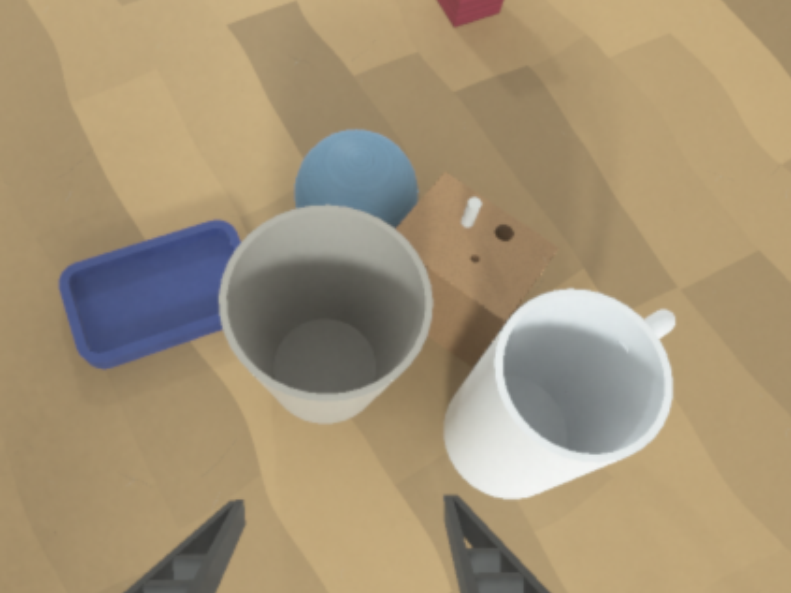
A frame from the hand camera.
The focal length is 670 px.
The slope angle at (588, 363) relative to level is 90°.
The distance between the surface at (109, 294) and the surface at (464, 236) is 194 mm.
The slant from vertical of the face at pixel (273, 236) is 9°.
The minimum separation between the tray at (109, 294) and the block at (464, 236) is 64 mm.
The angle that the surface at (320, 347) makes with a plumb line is 90°.
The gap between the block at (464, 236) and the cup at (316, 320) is 10 mm.
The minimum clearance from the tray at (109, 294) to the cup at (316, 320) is 17 mm.
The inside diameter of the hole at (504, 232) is 9 mm.
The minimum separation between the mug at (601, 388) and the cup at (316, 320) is 26 mm.
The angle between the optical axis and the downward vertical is 25°.
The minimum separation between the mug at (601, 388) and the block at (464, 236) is 6 mm.
